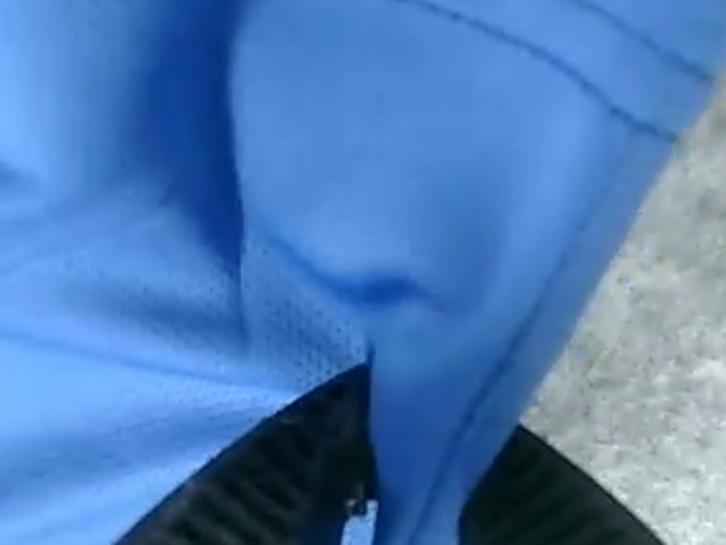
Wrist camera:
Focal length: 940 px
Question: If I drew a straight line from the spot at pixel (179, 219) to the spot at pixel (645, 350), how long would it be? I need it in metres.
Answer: 0.070 meters.

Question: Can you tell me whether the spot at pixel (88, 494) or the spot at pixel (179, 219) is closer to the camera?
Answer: The spot at pixel (179, 219).

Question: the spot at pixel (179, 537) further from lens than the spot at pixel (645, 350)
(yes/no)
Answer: No.

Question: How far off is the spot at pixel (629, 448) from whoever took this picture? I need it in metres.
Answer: 0.144 meters.

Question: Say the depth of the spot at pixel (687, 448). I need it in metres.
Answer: 0.141 meters.

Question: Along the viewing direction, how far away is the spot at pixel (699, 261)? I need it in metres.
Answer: 0.128 meters.

